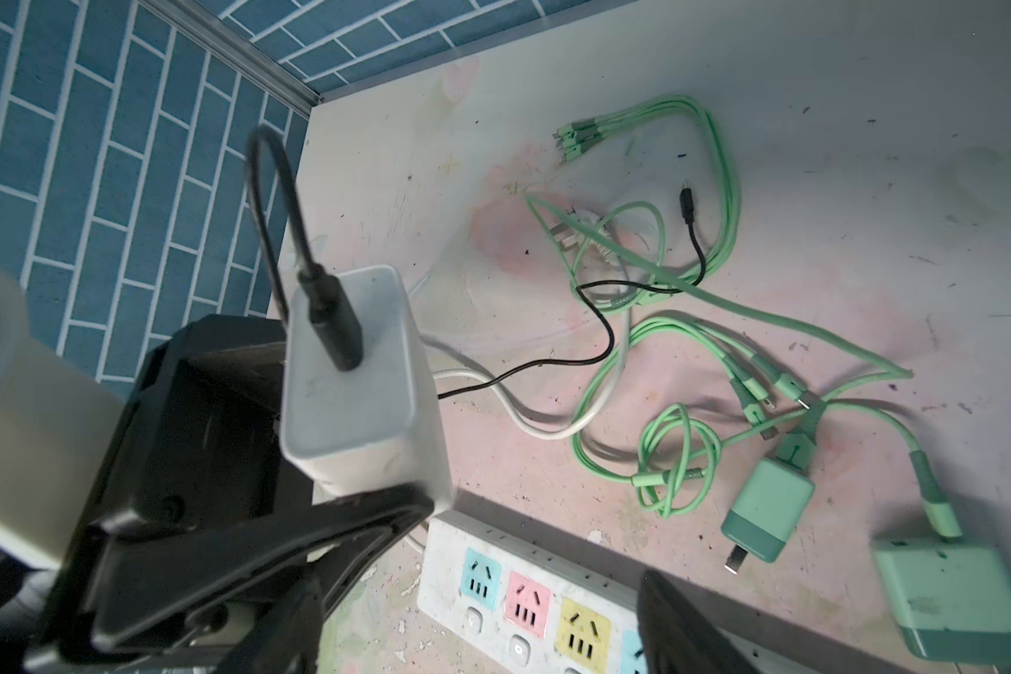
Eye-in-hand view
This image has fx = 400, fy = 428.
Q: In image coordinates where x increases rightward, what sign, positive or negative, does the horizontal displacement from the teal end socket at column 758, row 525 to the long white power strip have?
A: negative
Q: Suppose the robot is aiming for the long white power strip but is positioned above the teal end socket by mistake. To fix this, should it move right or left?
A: left
